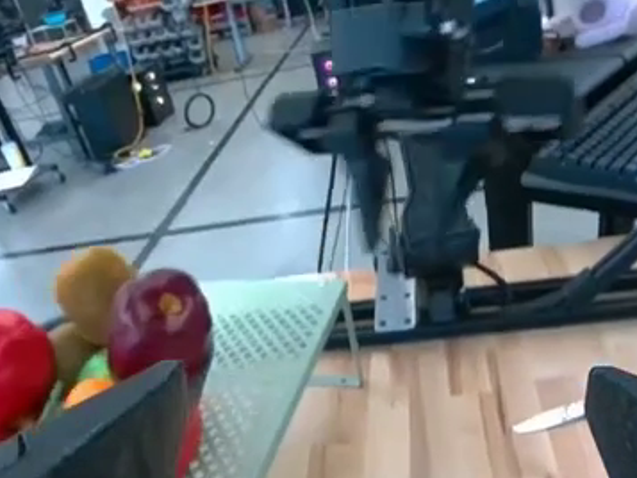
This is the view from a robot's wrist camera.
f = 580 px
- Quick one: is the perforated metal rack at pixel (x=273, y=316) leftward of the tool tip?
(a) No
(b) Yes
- b
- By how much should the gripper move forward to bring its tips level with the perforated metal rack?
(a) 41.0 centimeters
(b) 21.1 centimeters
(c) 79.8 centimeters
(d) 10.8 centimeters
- a
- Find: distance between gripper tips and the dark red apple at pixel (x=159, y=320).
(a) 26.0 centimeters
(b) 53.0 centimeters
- a
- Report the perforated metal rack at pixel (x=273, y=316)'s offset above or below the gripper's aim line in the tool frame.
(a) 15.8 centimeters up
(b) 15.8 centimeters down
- b
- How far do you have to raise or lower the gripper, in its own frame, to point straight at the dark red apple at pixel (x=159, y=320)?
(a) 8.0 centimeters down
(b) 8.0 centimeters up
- a
